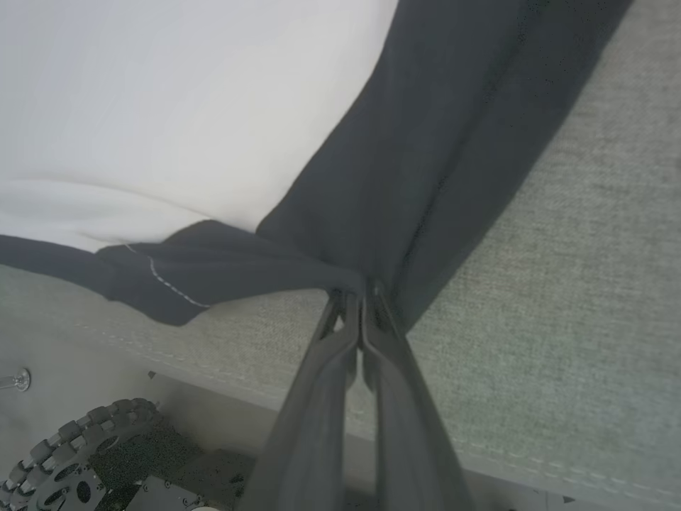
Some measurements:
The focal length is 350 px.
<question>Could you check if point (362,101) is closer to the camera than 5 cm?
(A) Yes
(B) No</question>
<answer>B</answer>
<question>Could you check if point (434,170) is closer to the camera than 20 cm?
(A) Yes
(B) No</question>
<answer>A</answer>
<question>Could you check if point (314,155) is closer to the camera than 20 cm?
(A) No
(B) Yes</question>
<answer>B</answer>
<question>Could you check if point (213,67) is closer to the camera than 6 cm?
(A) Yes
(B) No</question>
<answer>B</answer>
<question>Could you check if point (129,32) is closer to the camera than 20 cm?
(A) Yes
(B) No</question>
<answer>A</answer>
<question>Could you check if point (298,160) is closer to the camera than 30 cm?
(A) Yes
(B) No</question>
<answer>A</answer>
